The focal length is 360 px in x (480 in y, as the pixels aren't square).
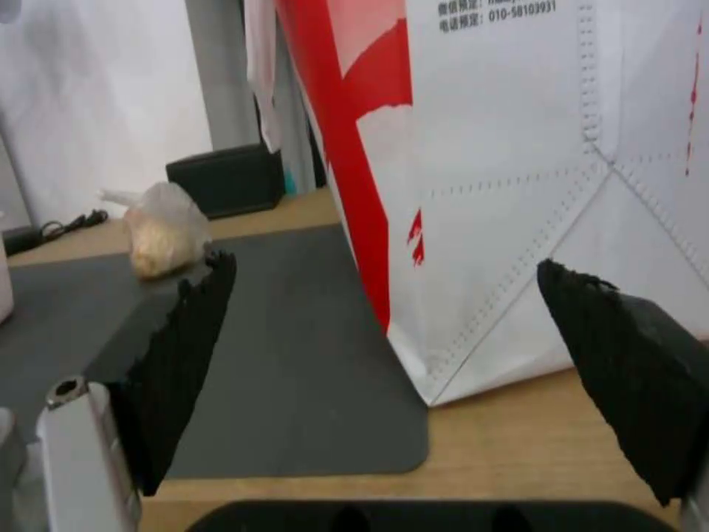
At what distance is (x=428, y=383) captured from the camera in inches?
8.42

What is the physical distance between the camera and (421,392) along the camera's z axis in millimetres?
216

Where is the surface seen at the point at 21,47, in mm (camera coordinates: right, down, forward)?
(-787, -387, 841)

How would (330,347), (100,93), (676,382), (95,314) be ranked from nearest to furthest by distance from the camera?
(676,382), (330,347), (95,314), (100,93)

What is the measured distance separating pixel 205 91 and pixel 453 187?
822 millimetres

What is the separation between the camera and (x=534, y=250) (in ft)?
0.637

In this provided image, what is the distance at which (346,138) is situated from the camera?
0.211m

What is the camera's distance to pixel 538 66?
17.8 cm

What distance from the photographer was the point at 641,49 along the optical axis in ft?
0.578

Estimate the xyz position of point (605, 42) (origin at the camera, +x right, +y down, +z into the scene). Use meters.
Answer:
(0.124, -0.083, 0.176)

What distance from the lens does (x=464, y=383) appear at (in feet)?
0.699

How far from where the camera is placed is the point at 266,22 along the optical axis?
247mm

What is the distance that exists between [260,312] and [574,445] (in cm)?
26.7

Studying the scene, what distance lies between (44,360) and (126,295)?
0.111m

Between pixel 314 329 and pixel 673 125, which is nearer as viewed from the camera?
pixel 673 125

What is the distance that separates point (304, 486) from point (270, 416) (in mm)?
54

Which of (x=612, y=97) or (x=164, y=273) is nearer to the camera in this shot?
(x=612, y=97)

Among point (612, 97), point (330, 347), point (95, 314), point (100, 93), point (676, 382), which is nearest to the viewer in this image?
point (676, 382)

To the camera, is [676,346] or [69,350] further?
[69,350]

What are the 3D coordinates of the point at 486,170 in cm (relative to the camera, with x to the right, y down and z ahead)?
(6.9, -3.8, 18.8)

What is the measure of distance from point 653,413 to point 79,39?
3.628 feet

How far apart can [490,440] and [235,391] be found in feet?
0.571

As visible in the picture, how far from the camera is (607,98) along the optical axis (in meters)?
0.180
